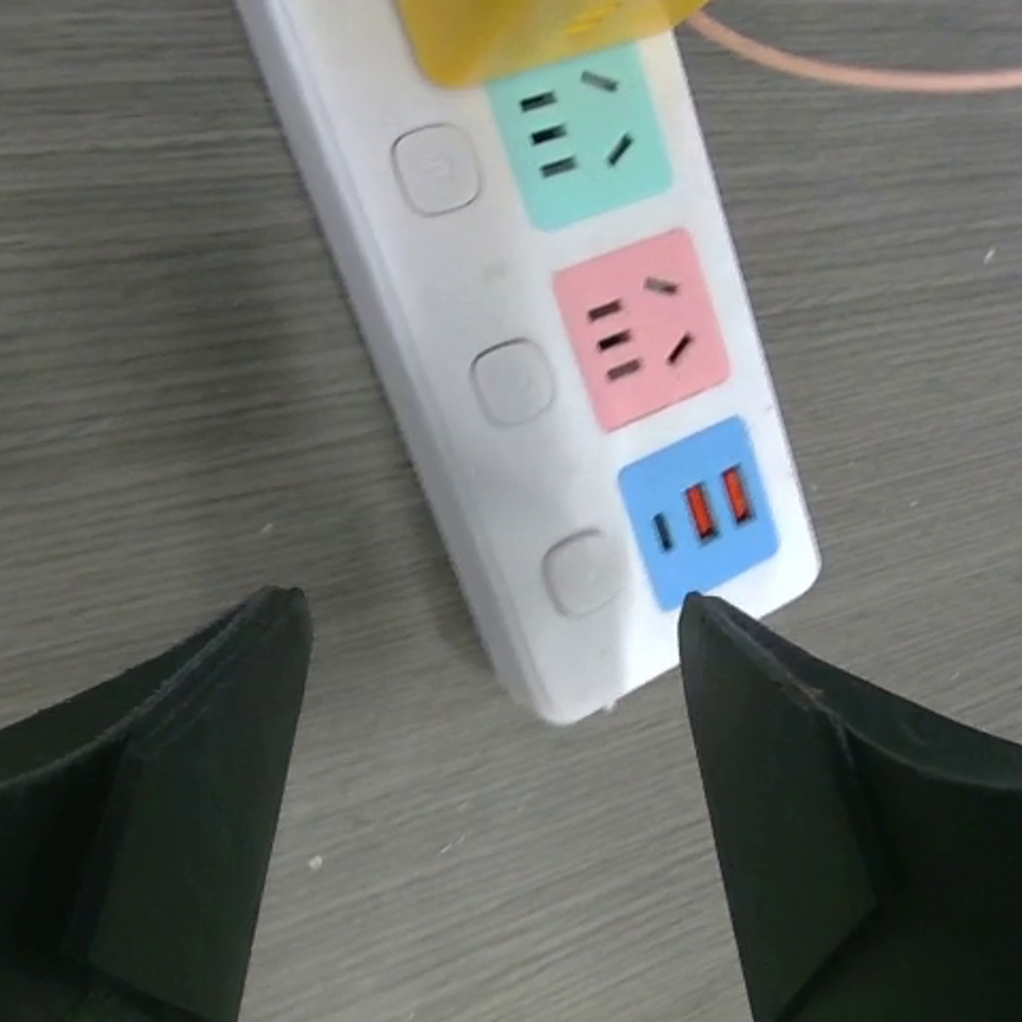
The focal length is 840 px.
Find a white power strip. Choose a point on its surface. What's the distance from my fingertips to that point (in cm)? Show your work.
Where the fingertips would meet: at (492, 618), depth ≈ 14.9 cm
White power strip: at (531, 235), depth ≈ 16.1 cm
Forward = object depth − fingertip depth = 16.1 − 14.9 = 1.2 cm
Right of the fingertips ≈ 0.7 cm
Down from the fingertips ≈ -7.2 cm
Distance = √(forward² + right² + down²) = √(1.2² + 0.7² + (-7.2)²) = 7.3 cm
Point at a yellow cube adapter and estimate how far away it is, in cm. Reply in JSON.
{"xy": [469, 41], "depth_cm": 13.7}
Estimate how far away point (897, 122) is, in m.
0.227
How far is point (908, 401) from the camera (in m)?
0.239
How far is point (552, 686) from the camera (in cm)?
17.3
